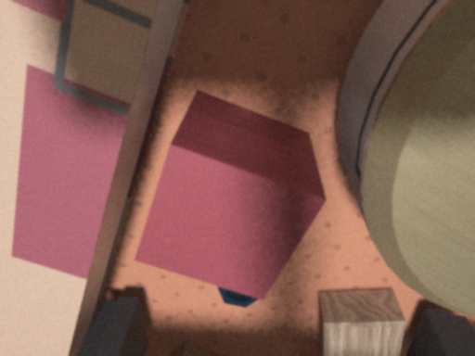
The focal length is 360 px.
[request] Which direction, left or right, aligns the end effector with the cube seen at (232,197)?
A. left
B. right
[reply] A
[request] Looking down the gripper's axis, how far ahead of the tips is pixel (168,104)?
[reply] 0.006 m
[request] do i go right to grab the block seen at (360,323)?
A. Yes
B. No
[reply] A
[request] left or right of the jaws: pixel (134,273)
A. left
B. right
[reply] A
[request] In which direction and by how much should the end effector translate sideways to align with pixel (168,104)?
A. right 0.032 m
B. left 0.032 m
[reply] B
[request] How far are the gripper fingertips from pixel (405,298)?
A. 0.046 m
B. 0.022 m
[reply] A
